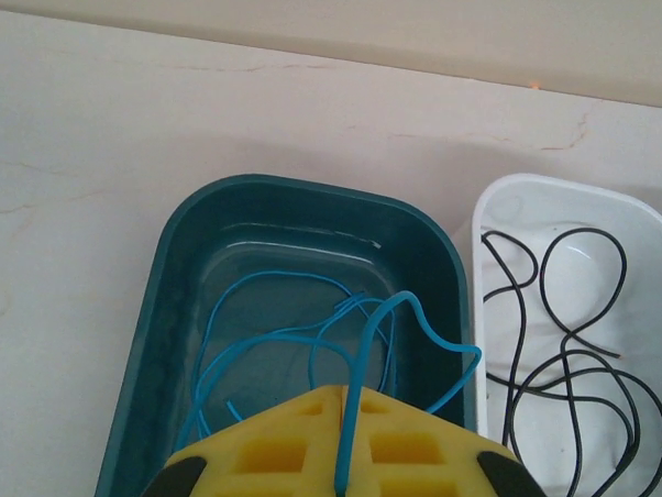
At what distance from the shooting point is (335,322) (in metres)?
0.279

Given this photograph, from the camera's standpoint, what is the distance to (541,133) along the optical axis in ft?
1.256

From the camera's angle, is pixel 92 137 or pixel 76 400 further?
pixel 92 137

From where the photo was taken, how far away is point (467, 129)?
36.5cm

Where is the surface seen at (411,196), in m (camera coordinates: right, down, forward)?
(0.061, -0.040, 0.329)

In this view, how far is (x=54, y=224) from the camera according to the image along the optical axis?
26.4 centimetres

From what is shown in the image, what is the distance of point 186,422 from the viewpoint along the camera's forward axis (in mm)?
239

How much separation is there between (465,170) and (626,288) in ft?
0.488

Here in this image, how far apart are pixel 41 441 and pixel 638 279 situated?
393 mm

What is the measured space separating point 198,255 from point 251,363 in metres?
0.071

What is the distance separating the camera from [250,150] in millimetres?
312

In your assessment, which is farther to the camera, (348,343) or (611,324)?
(611,324)

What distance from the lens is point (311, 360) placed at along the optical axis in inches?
10.35

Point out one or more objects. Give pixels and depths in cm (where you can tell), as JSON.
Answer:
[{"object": "blue cable", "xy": [362, 353]}, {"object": "white tray", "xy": [554, 187], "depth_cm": 28.3}]

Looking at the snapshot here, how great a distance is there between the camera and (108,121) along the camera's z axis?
295 millimetres

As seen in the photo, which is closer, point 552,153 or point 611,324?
point 611,324

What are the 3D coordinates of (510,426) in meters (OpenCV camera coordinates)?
(0.113, 0.111, 0.268)

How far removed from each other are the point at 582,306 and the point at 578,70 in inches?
8.94
